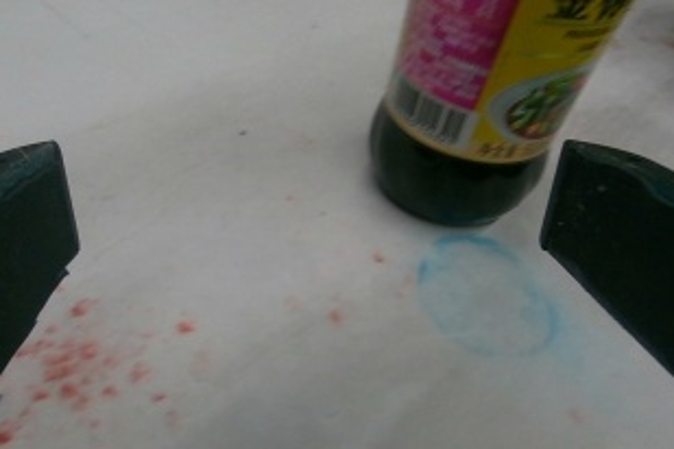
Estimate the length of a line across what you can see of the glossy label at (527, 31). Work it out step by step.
Real size ≈ 5.3 cm
Endpoints: (413, 1), (599, 50)
Size in pixels = √((599 − 413)² + (50 − 1)²) = 192 px
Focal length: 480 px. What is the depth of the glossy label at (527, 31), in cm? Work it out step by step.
Distance from the camera = focal length × real size / size in pixels = 480 × 5.3 / 192 = 13.2 cm
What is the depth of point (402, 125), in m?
0.16
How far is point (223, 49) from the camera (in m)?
0.27
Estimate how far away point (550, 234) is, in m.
0.09
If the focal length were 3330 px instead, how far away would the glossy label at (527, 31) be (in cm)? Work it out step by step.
Distance from the camera = focal length × real size / size in pixels = 3330 × 5.3 / 192 = 91.9 cm
